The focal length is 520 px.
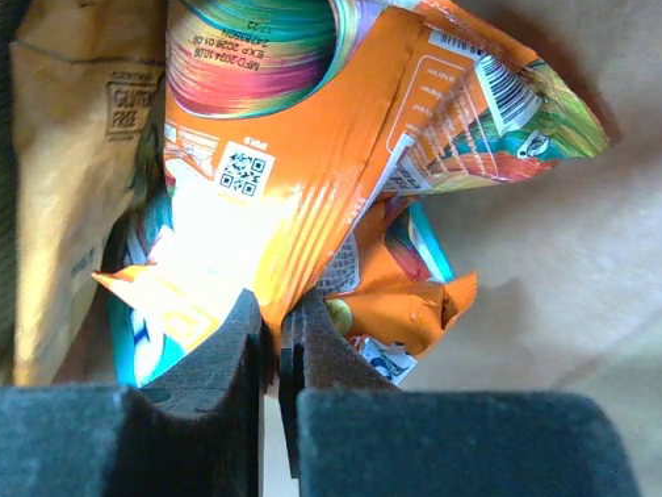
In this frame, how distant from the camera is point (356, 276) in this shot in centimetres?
14.8

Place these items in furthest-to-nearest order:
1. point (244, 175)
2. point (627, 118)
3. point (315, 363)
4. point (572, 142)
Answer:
point (627, 118) > point (572, 142) > point (244, 175) > point (315, 363)

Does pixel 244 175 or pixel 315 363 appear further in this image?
pixel 244 175

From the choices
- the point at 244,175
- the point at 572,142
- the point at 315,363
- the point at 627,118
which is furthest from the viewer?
the point at 627,118

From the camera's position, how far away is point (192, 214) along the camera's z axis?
0.450 feet

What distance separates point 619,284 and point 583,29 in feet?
0.296

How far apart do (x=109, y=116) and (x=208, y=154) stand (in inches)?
1.44

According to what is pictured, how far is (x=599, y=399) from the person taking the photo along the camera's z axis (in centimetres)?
18.1

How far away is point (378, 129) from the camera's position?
0.396 ft

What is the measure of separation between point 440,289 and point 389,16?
7.6 cm

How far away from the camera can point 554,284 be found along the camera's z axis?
0.189 metres

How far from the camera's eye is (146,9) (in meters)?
0.142

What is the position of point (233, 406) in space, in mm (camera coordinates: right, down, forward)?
(-13, 20, 66)

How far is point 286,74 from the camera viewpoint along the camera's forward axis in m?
0.125

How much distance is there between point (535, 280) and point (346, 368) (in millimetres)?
128

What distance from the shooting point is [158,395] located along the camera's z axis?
0.239 ft

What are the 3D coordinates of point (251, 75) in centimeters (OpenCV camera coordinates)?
(-2.0, -4.3, 12.6)

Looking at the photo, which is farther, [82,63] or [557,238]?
[557,238]

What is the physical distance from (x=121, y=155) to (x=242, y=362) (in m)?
0.092

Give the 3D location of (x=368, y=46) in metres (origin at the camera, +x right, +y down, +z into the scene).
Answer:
(0.009, -0.049, 0.124)

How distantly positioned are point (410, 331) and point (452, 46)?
0.249 ft

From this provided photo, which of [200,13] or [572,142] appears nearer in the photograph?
[200,13]

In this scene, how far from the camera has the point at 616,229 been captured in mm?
179
